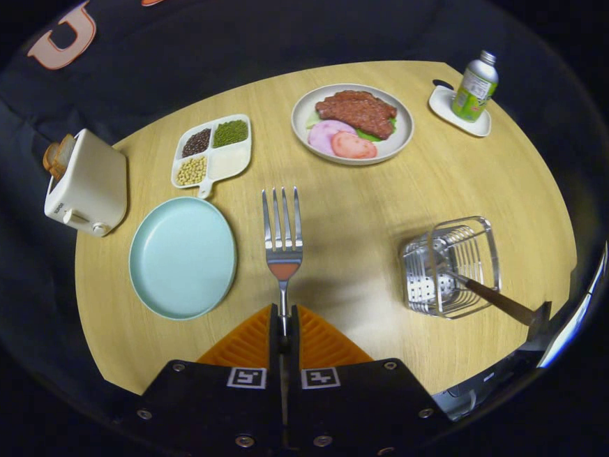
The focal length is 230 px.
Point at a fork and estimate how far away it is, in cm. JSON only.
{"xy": [284, 254], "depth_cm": 14.8}
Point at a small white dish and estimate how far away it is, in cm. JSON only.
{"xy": [439, 95], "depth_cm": 34.1}
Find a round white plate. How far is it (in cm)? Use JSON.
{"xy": [389, 146], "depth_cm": 32.0}
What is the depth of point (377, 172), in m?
0.319
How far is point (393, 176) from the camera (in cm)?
31.1
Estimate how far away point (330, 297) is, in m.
0.271
